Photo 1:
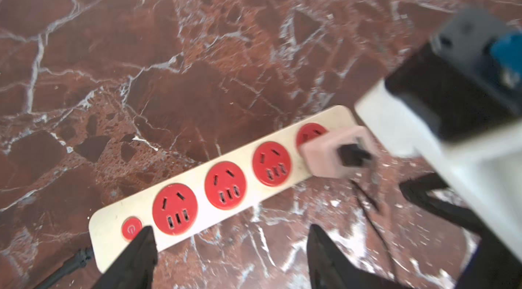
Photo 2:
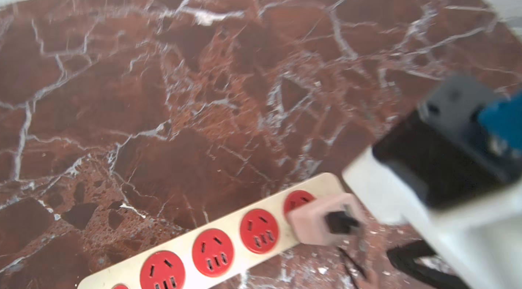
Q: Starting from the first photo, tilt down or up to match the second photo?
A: up
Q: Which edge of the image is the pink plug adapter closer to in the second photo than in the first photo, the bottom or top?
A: bottom
